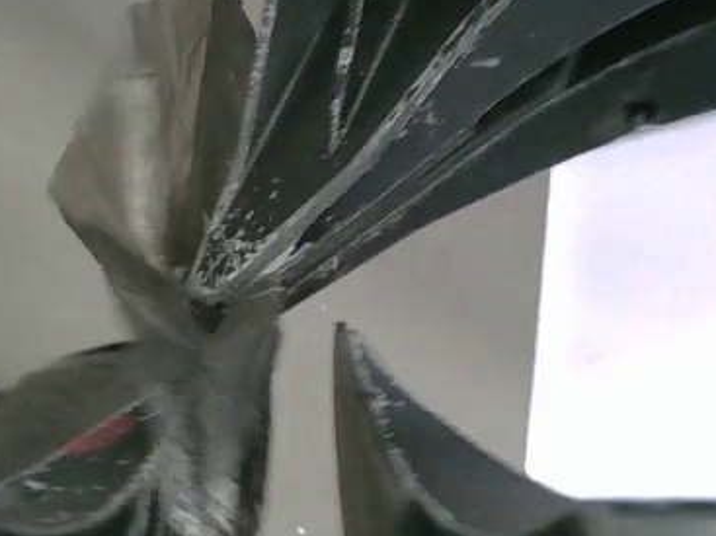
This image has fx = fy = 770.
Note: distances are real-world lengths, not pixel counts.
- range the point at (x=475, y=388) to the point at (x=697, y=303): 251 mm
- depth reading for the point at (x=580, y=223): 940 mm
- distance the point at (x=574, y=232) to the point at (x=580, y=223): 14 mm
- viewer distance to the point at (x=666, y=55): 116 mm
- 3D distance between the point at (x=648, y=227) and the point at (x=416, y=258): 316 mm
